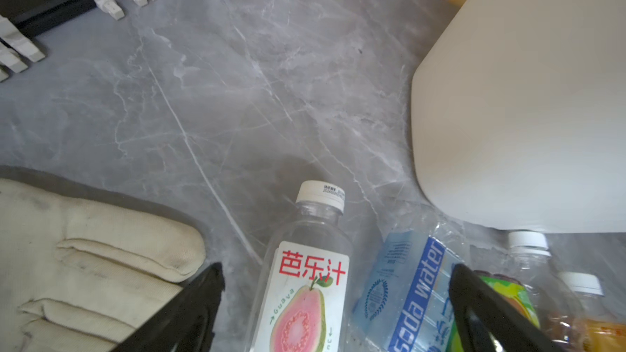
> Turning the picture a quarter turn counterclockwise, is the guava bottle at (302, 288) then above or below the soda bottle at (412, 295)?
Below.
> Taking the soda bottle at (412, 295) as zero, is the gripper's sideways error toward the camera's right or left?
Left.
